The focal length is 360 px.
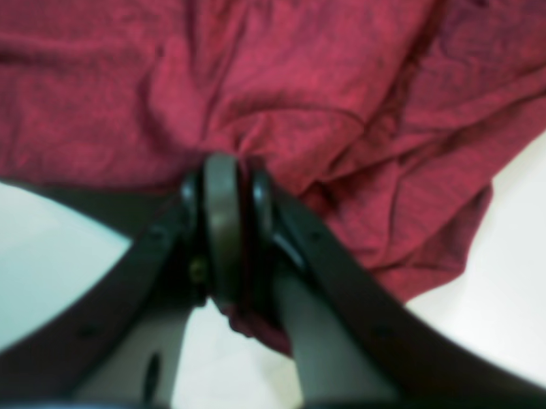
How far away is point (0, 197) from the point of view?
0.553 feet

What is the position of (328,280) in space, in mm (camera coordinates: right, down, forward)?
(10, 15, 69)

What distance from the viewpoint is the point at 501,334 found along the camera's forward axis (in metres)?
0.166

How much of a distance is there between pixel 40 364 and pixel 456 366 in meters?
0.059

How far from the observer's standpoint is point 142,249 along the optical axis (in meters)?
0.077

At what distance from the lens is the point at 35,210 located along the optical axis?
0.168 meters

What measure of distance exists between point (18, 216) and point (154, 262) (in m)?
0.140

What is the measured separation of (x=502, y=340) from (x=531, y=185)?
73 mm

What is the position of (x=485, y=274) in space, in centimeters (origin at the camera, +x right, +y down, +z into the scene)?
(9.5, 3.2, 17.1)

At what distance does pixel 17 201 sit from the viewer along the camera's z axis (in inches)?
6.62

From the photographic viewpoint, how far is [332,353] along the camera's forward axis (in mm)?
66

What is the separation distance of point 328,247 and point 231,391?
0.111 meters

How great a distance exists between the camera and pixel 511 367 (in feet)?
0.540

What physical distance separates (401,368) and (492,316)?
142 millimetres

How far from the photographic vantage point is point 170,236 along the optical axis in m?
0.082

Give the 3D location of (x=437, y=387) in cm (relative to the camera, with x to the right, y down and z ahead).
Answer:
(2.2, 2.4, 4.9)

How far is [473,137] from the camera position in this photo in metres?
0.160
